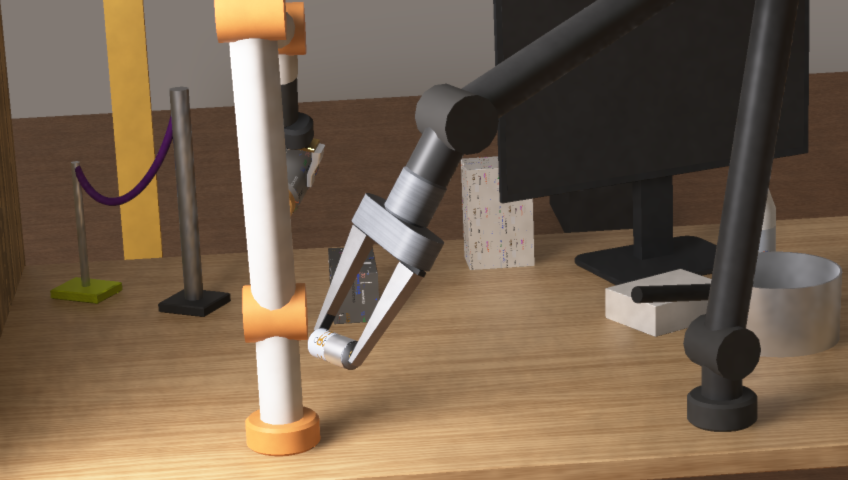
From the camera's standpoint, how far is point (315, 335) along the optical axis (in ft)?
7.88

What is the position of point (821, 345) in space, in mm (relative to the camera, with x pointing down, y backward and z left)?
(140, -2887, -526)

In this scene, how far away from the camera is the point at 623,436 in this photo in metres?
2.63

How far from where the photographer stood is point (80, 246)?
3235 mm

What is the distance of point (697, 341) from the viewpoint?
2.63 meters

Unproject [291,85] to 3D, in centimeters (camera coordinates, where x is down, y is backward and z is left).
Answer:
(-20.3, -287.1, 17.4)

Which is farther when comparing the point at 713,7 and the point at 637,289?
the point at 713,7

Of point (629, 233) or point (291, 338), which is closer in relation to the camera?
point (291, 338)

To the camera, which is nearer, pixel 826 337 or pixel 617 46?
pixel 826 337

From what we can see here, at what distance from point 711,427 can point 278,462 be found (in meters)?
0.52

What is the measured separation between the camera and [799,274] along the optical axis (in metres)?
3.00

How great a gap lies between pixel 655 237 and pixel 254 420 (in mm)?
885

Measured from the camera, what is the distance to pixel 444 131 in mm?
2308

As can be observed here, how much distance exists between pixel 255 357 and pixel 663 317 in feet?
1.83

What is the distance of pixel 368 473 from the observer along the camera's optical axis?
100.39 inches

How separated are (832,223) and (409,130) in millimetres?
3612

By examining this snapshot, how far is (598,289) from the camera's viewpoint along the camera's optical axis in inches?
125.52

